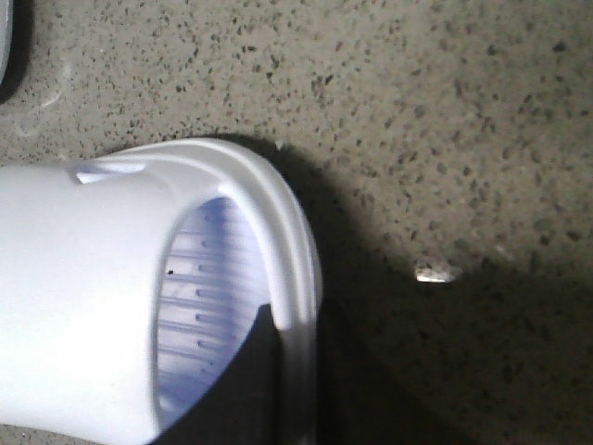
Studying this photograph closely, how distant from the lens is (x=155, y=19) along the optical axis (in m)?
0.182

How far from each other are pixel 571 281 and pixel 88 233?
125 millimetres

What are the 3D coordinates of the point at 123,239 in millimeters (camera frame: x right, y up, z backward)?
(-49, -7, -127)

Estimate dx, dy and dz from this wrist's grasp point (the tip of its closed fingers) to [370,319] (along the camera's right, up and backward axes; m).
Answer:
(0.019, 0.002, -0.012)

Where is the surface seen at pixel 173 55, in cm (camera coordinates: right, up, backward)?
(-4.9, 6.1, -17.6)

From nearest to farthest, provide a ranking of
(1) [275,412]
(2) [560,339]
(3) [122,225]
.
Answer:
(1) [275,412] < (2) [560,339] < (3) [122,225]

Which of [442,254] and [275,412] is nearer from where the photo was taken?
[275,412]

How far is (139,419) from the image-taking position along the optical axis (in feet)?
0.397

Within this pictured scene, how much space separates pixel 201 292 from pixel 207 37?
91 mm

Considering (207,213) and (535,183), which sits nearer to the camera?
(535,183)

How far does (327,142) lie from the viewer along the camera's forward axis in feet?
0.447

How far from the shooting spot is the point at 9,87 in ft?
0.841

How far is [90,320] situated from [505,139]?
4.60 inches

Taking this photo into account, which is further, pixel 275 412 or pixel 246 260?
pixel 246 260

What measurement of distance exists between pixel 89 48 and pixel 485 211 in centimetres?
18.8

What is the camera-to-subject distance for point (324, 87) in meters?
0.136

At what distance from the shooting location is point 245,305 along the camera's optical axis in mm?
140

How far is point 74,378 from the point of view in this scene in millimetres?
126

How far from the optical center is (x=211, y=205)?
5.53 inches

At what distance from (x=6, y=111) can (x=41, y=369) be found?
187mm

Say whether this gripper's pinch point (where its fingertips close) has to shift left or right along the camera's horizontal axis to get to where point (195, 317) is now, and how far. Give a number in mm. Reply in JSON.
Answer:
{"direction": "left", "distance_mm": 35}

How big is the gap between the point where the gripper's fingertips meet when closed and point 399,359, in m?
0.028

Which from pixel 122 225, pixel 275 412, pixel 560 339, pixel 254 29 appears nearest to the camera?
pixel 275 412

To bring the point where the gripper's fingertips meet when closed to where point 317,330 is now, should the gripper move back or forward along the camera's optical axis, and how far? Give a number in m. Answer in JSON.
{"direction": "back", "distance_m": 0.020}

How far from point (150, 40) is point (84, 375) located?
12.8 cm

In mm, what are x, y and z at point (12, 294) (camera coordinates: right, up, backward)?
(-85, -24, -136)

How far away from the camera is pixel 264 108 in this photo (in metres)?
0.150
